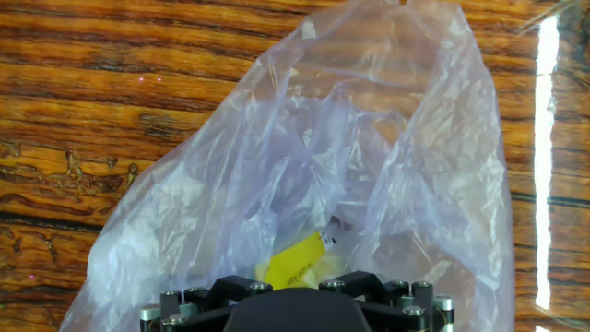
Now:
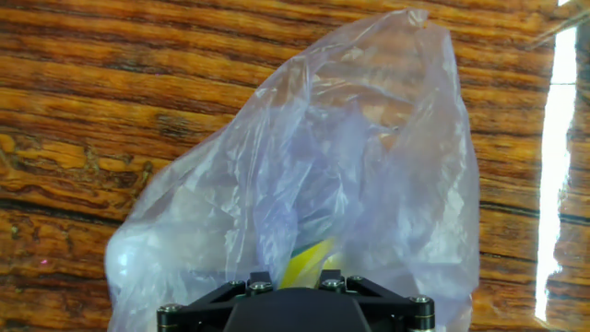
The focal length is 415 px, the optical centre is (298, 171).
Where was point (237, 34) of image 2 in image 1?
[221, 28]
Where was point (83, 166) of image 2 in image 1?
[65, 171]
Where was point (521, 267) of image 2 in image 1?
[523, 255]
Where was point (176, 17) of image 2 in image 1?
[158, 14]
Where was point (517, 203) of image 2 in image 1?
[516, 188]
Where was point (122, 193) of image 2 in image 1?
[107, 198]
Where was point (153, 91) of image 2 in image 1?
[136, 90]
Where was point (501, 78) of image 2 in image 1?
[493, 63]
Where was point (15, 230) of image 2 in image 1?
out of view
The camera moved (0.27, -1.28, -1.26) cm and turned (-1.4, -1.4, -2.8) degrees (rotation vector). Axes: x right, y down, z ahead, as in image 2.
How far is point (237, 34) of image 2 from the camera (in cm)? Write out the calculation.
Same point in image 1: (221, 28)
Lens distortion: small
With the camera's turn undone = (221, 28) rotated by (1.4, 1.4, 2.8) degrees = (238, 14)
Parallax in y = 14 − 34 = -20 px
Pixels from centre = 14 − 171 = -157 px
Depth = (focal length × move down − pixels from centre × move ahead) / parallax = (415 × (-1.28) − (-157) × (-1.26)) / (-20) = (-531.2 − 197.82) / (-20) = -729.02 / (-20) = 36.5 cm
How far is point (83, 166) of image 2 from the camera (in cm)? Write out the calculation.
Same point in image 1: (65, 171)
Lens distortion: small
With the camera's turn undone = (65, 171) rotated by (1.4, 1.4, 2.8) degrees = (79, 150)
Parallax in y = 150 − 166 = -16 px
Pixels from centre = 150 − 171 = -21 px
Depth = (focal length × move down − pixels from centre × move ahead) / parallax = (415 × (-1.28) − (-21) × (-1.26)) / (-16) = (-531.2 − 26.46) / (-16) = -557.66 / (-16) = 34.9 cm
